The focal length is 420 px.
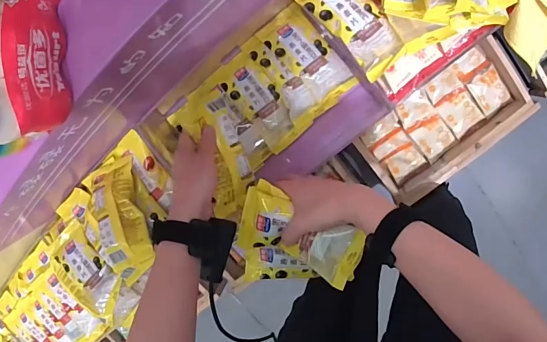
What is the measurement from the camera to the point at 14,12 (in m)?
0.23

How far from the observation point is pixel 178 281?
36.4cm

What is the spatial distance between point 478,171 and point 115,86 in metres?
1.02

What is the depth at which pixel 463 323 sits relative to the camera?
0.30m

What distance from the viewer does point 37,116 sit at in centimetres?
26.1

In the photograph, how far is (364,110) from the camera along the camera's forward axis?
56.1cm

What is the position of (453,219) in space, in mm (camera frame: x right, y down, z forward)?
(311, 80, 681)

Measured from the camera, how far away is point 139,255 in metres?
0.49

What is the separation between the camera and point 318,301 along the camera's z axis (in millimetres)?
568

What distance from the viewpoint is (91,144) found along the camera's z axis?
0.53m

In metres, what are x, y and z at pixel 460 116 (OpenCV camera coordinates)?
(0.352, -0.108, 0.743)

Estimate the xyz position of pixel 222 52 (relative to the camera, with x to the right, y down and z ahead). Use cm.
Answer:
(-7.0, -16.2, 56.1)

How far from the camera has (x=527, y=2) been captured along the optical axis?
375mm
